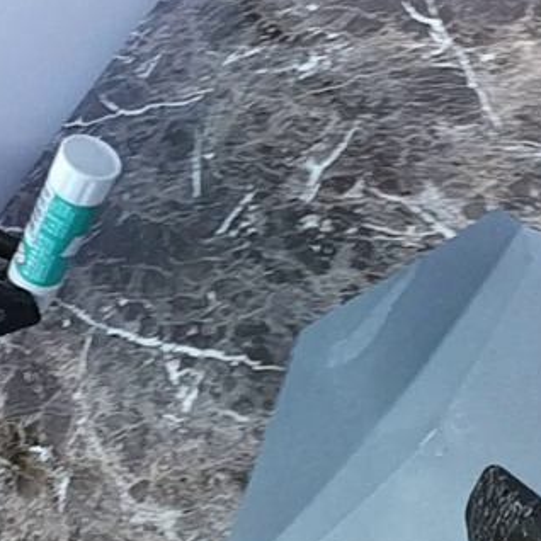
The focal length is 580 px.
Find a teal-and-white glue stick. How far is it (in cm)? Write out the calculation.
Position in the image: (85, 169)
Edge pixels: (38, 202), (87, 229)
Apparent size = sqrt((87 - 38)**2 + (229 - 202)**2) = 56 px
Real size ~ 2.1 cm
Distance from the camera = focal length * real size / apparent size = 580 * 2.1 / 56 = 21.8 cm
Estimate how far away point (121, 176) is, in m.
0.566
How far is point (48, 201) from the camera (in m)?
0.211
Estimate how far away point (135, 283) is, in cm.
45.5
